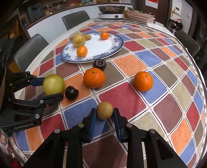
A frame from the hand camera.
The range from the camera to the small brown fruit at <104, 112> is 108 mm.
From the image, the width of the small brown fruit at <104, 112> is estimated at 25 mm.
